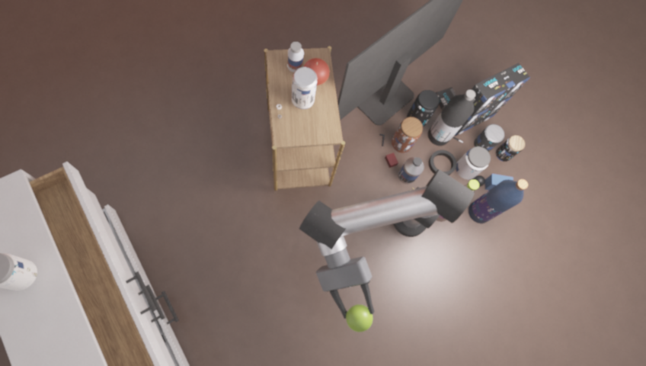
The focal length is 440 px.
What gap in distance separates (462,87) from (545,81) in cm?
36.5

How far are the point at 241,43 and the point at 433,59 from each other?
791 mm

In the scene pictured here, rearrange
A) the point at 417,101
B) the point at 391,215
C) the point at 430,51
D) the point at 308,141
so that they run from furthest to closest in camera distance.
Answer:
the point at 430,51 → the point at 417,101 → the point at 308,141 → the point at 391,215

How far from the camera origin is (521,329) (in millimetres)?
1500

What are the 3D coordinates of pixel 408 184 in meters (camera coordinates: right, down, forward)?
(0.319, 0.004, 1.639)

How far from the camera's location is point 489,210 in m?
1.490

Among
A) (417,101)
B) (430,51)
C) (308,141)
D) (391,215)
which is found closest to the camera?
(391,215)

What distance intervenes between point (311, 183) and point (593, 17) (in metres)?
1.524

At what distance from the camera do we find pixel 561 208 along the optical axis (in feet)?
5.459

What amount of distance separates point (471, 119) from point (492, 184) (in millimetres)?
248

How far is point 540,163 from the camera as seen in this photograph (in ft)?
5.644

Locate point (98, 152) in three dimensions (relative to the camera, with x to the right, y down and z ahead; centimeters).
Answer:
(-80.1, -11.0, 157.4)

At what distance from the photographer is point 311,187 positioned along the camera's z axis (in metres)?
1.602

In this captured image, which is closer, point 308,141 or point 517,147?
point 308,141

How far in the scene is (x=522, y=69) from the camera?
59.77 inches

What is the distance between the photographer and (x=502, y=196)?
1.392 meters

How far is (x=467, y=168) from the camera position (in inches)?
62.70

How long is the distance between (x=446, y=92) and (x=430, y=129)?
0.188 m

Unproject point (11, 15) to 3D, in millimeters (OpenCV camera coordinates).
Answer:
(-1220, -655, 1728)

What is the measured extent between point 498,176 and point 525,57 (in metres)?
0.620

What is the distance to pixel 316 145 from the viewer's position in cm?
125.9

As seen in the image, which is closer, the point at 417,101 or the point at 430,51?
the point at 417,101

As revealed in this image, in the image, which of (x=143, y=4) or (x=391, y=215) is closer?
(x=391, y=215)
